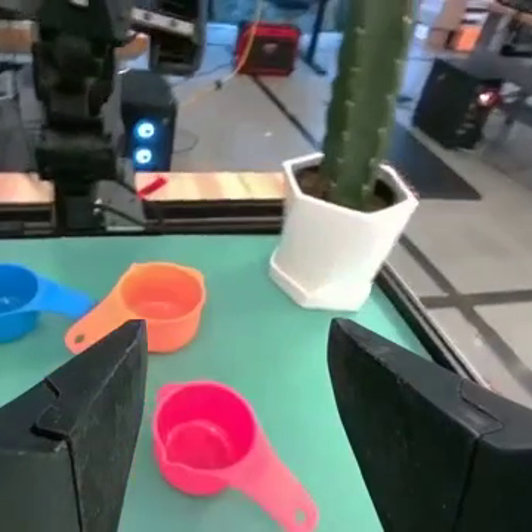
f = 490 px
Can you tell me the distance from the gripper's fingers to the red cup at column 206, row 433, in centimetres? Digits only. 31.8
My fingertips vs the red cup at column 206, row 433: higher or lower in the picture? higher
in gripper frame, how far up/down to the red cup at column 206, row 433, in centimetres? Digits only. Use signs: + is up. -21.6
